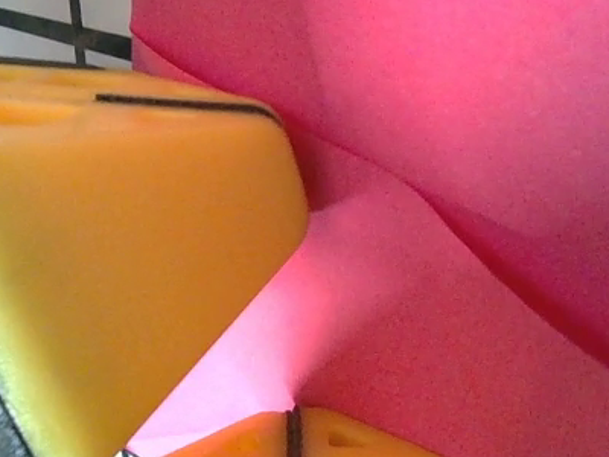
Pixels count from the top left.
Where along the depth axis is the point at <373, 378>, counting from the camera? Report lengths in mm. 80 mm
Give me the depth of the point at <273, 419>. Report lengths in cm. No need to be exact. 8 cm
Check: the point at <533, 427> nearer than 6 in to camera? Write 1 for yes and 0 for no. 1
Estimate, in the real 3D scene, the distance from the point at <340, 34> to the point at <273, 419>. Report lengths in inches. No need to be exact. 2 in
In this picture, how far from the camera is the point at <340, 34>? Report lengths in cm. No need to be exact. 7 cm
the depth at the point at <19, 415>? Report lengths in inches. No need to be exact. 2 in
